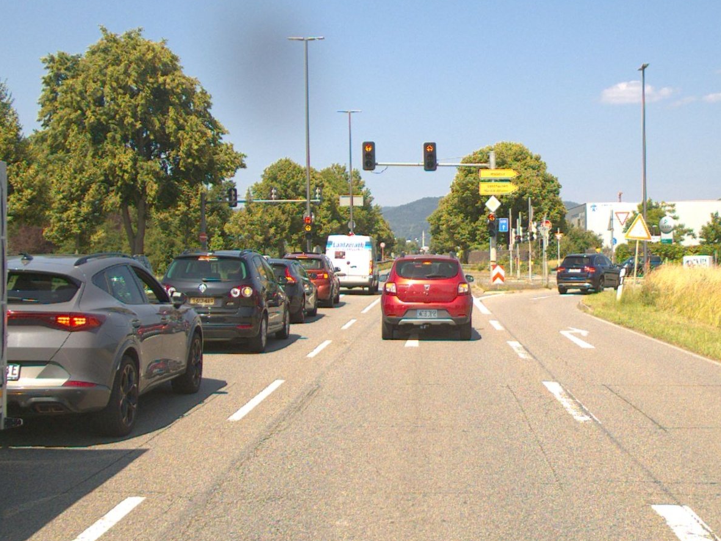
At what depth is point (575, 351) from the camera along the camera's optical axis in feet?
52.6

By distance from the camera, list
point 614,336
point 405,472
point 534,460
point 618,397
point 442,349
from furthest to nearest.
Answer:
point 614,336 → point 442,349 → point 618,397 → point 534,460 → point 405,472

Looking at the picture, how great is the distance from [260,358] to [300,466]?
778 cm

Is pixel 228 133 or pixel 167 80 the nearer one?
pixel 167 80

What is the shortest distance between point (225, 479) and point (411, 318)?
36.1 feet

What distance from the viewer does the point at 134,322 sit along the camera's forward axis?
29.1 feet

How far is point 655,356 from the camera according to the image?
49.2 feet

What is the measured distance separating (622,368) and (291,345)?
20.2ft

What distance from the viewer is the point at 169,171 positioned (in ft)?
249

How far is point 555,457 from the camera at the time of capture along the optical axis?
7629mm

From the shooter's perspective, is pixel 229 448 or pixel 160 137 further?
pixel 160 137

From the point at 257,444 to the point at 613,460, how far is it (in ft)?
9.58

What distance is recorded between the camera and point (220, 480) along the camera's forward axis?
22.6ft

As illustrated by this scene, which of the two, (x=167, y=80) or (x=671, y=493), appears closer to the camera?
(x=671, y=493)

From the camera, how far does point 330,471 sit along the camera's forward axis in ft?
23.6

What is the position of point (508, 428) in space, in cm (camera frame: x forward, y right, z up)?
(889, 135, -137)

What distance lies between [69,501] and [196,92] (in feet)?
227

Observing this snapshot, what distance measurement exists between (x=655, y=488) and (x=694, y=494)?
0.94 feet

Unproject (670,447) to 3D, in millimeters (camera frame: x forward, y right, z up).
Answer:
(7915, 2543, -1390)

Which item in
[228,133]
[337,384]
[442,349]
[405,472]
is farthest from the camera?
[228,133]

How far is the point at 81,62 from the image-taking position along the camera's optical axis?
7176 centimetres

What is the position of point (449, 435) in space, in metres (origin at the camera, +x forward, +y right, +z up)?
(8.49, 0.77, -1.36)

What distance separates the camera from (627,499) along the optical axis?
6197mm
